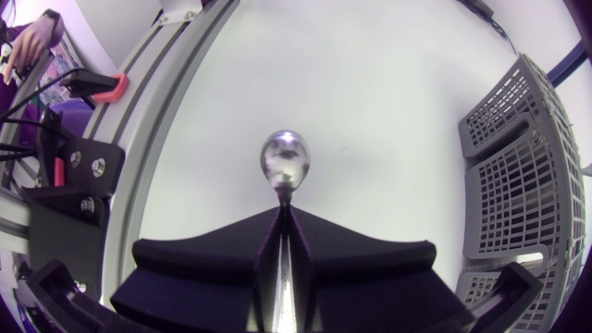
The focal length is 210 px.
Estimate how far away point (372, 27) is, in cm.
23.8
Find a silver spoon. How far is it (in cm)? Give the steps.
Position in the image: (284, 152)
Edge pixels: (266, 177), (309, 155)
Span in pixels = √((309 - 266)² + (177 - 155)²) = 48 px
Physical span ≈ 2.5 cm
Distance = focal length · physical span / span in pixels = 210 · 2.5 / 48 = 10.9 cm
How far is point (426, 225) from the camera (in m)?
0.14
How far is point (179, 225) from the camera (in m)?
0.14
